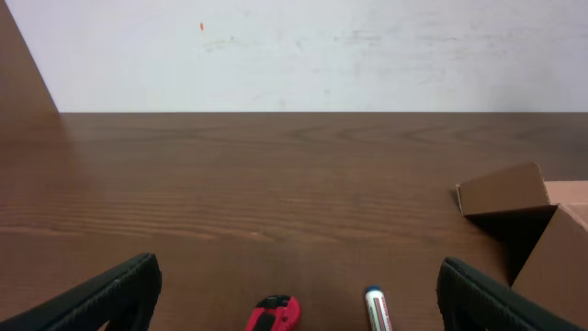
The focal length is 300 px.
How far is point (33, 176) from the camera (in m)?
0.436
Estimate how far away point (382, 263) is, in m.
0.295
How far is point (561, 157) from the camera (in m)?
0.452
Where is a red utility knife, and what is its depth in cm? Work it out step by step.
Pixel: (277, 312)
Endpoints: (252, 313), (300, 313)
Apparent span = 300 - 252 = 48 px
Physical span ≈ 4.0 cm
Depth = focal length * physical span / apparent span = 300 * 4.0 / 48 = 25.0 cm
